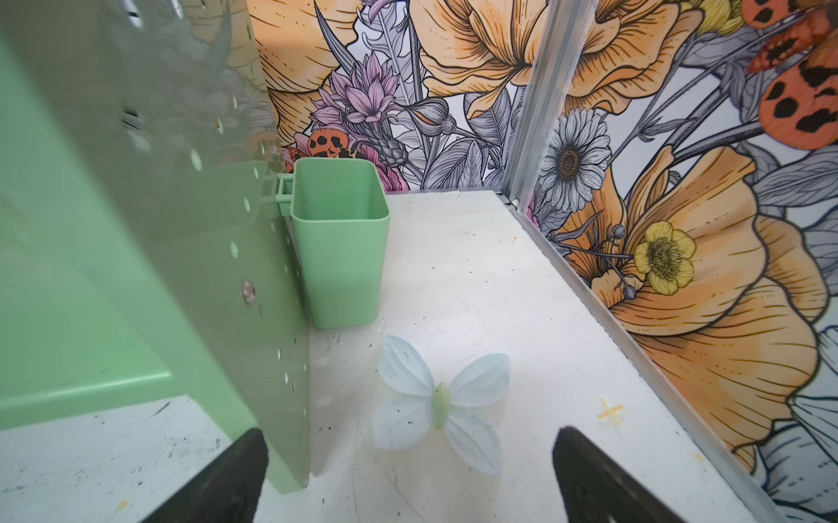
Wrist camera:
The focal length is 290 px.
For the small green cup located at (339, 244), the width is 5.7 centimetres.
